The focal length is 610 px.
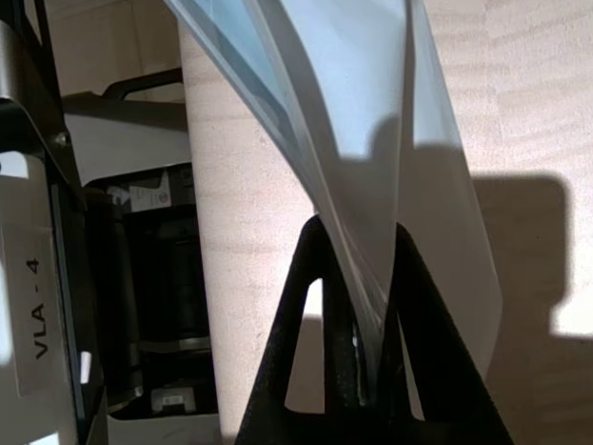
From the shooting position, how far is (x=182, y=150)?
842mm

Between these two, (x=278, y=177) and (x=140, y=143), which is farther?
(x=140, y=143)

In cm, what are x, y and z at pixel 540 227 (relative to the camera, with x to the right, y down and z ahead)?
(8.6, 0.2, 21.6)

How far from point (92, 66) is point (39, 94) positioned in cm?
85.1

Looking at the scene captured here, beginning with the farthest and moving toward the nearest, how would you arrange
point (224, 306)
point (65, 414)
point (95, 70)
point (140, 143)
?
1. point (95, 70)
2. point (140, 143)
3. point (65, 414)
4. point (224, 306)

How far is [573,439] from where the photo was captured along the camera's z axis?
8.24 inches

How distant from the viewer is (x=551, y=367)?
0.697ft

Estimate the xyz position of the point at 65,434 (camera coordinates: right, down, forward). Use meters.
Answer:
(-0.146, 0.134, 0.381)

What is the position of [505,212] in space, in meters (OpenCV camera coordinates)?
(0.075, -0.003, 0.220)

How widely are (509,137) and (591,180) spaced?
0.104ft

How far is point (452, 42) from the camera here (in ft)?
0.747

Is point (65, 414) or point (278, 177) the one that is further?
point (65, 414)

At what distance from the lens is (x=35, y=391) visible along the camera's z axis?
1.173ft

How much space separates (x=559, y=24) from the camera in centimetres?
21.8

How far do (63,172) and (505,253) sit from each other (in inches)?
12.43

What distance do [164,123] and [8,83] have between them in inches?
18.21

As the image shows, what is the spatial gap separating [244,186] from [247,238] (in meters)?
0.021

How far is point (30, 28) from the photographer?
41.5 cm

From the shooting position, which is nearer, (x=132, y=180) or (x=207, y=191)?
(x=207, y=191)

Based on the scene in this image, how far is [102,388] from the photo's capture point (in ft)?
1.402

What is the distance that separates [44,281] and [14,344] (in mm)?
48

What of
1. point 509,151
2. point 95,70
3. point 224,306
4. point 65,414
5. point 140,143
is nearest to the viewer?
point 509,151

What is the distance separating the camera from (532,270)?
21.6 centimetres
